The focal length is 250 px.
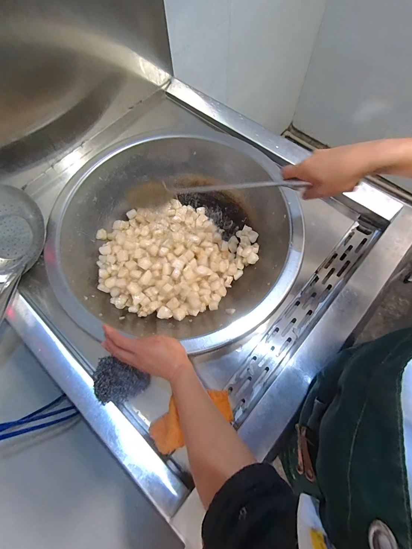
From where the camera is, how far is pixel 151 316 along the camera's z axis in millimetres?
594

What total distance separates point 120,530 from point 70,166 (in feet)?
2.703

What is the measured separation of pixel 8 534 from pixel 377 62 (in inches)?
82.59

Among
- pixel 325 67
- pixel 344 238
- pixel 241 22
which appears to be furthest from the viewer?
pixel 325 67

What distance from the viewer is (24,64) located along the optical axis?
741 millimetres

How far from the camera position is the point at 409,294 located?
4.582 ft

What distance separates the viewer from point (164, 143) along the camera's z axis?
670 millimetres

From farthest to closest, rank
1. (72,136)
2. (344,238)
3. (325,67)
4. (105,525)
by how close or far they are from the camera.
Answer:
(325,67) > (72,136) > (344,238) > (105,525)

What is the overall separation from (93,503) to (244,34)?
198.4cm

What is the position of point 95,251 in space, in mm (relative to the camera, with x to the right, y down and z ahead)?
(-289, -59, 651)

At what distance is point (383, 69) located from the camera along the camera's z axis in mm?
1325

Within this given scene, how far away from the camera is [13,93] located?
2.548 feet

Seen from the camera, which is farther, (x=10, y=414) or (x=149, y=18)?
(x=149, y=18)

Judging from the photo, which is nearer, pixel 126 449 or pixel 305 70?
pixel 126 449

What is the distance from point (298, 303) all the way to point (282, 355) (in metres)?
0.123

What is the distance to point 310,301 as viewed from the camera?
0.565 metres

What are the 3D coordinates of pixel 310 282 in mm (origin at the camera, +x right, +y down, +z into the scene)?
(245, 19, 581)

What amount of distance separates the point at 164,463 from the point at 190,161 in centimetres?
71.1

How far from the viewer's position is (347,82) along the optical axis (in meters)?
1.464

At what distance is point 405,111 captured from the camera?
1.410 metres

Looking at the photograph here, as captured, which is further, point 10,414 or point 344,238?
point 344,238

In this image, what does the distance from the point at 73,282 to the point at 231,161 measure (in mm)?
500

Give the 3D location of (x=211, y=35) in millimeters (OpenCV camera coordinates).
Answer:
(33, -1351, 1403)
